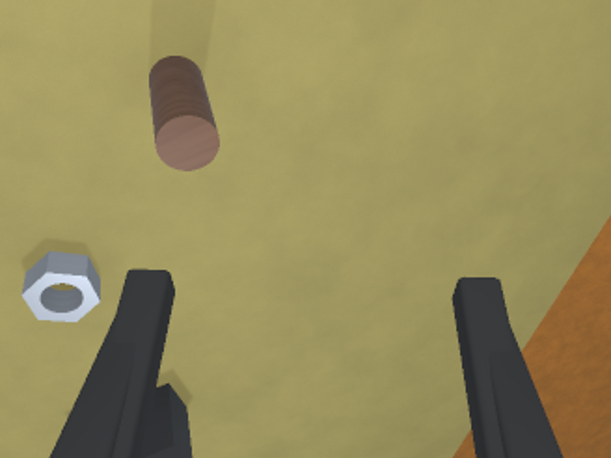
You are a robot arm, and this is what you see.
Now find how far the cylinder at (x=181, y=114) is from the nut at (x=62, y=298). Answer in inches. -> 7.3 in
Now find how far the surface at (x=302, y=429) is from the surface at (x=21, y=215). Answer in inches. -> 12.6 in
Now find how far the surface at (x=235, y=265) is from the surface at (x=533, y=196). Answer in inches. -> 9.0 in
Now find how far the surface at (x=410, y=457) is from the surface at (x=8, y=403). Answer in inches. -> 15.4 in
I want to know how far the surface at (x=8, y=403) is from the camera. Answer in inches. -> 17.6 in
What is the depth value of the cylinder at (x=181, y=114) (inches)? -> 10.6 in
